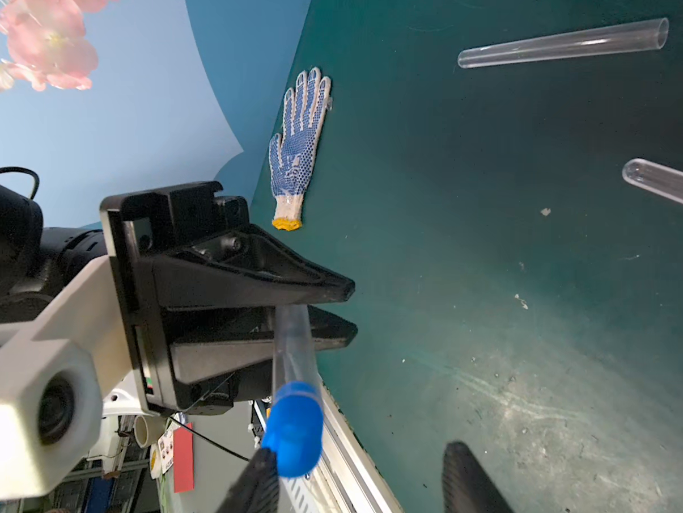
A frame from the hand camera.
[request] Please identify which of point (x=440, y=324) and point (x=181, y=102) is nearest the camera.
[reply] point (x=440, y=324)
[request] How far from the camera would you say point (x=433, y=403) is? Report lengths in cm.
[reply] 31.0
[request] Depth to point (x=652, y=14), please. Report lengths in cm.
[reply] 22.3
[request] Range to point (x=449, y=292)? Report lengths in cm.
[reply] 31.3
